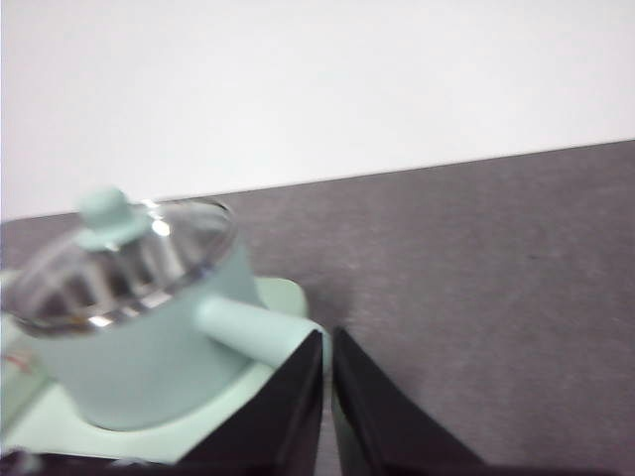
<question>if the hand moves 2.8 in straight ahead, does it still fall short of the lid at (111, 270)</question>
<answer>yes</answer>
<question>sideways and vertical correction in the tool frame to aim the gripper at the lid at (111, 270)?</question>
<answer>It's 5.6 in left and 2.2 in down.</answer>
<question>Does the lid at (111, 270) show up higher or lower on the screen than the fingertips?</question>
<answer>In the 2D image, the lid at (111, 270) appears higher than the fingertips.</answer>
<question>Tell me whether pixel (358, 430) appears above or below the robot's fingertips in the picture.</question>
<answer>In the picture, pixel (358, 430) is below the robot's fingertips.</answer>
